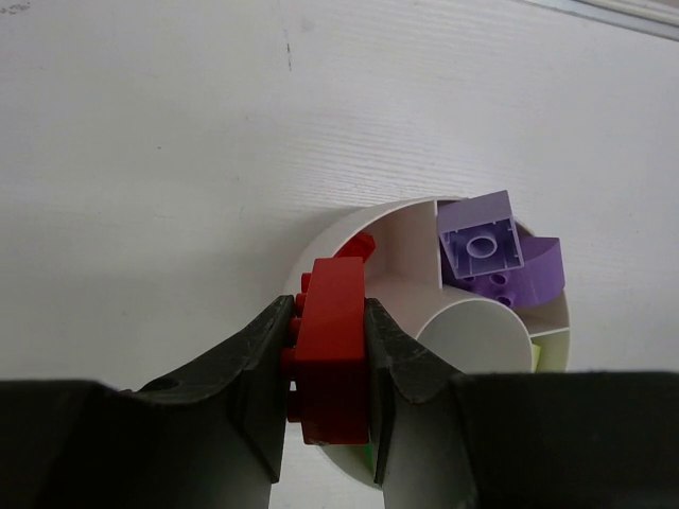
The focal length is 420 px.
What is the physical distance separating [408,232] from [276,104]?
0.392ft

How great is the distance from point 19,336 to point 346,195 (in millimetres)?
211

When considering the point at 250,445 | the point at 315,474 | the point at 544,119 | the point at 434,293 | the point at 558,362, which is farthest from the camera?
the point at 544,119

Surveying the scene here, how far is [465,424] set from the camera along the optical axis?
33 mm

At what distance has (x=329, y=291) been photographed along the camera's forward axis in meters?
0.142

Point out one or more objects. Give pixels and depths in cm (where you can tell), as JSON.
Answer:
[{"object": "round white hub", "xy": [474, 339], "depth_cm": 20.3}, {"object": "red lego", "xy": [331, 351], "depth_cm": 11.0}, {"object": "round white dish", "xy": [350, 222]}]

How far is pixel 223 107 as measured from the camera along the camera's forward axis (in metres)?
0.253

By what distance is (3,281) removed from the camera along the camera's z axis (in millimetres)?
231

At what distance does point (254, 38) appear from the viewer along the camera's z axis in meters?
0.254

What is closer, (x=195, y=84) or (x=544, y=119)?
(x=195, y=84)

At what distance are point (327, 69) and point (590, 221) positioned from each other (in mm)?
237

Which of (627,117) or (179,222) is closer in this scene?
(179,222)

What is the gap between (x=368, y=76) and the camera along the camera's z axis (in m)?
0.274

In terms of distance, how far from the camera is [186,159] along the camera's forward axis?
250 mm

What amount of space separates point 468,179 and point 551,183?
72 millimetres

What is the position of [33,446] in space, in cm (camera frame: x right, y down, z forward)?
(-2.3, 1.4, 3.0)

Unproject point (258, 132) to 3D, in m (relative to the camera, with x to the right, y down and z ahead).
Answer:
(-0.053, -0.080, 0.259)

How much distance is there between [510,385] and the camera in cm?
3.3
